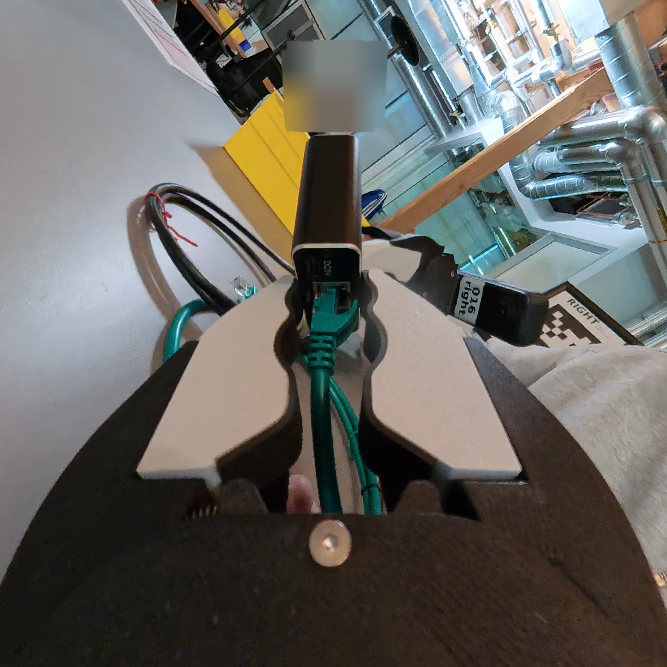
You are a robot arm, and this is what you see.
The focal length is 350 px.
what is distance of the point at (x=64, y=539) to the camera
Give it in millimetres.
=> approximately 57 mm
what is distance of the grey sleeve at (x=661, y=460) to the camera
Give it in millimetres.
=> approximately 302 mm
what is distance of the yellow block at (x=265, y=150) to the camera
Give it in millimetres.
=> approximately 460 mm
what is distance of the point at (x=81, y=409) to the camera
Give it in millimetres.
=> approximately 117 mm
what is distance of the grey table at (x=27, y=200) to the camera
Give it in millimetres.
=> approximately 140 mm
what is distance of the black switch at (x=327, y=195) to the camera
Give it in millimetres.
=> approximately 112 mm
